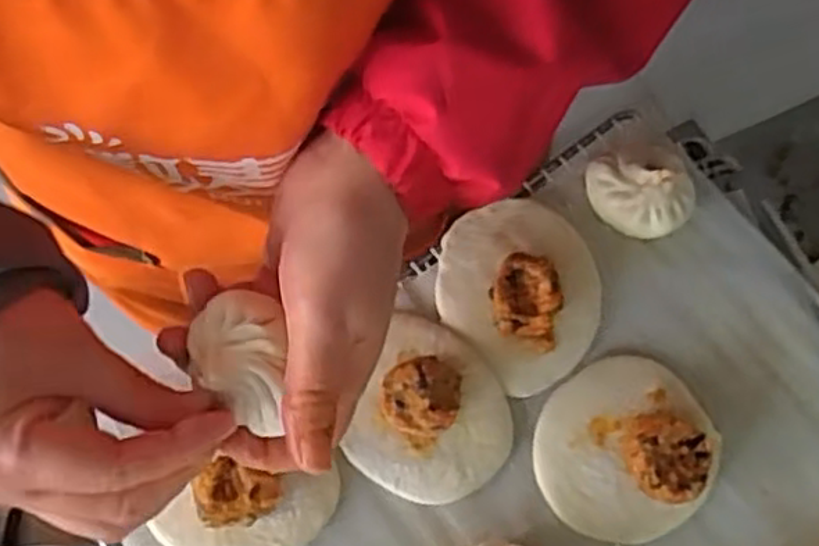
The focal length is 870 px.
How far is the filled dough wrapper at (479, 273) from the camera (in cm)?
48.1
